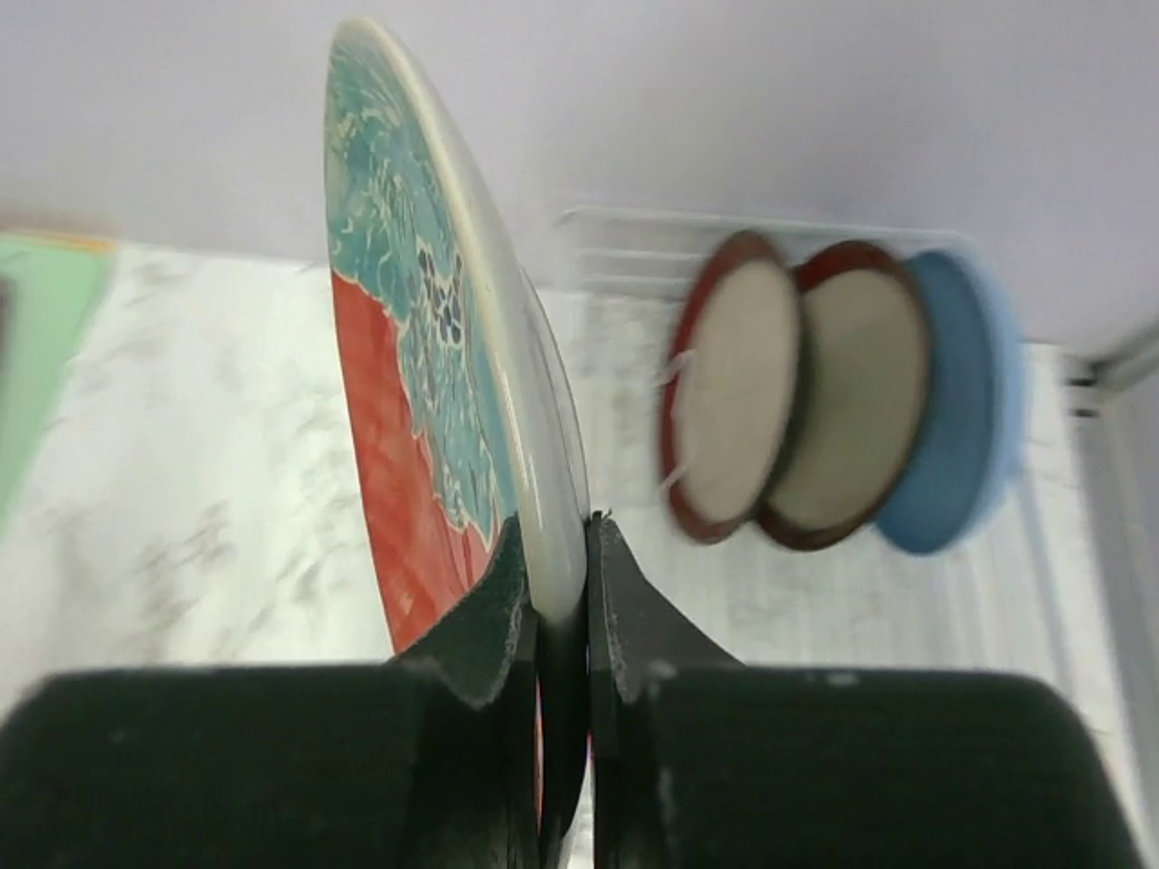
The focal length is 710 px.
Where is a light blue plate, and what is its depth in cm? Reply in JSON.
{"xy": [964, 462], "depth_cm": 37.9}
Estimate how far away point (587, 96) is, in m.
0.422
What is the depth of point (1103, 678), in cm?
50.9
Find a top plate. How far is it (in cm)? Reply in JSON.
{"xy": [453, 415], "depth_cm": 19.8}
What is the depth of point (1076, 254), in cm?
50.9
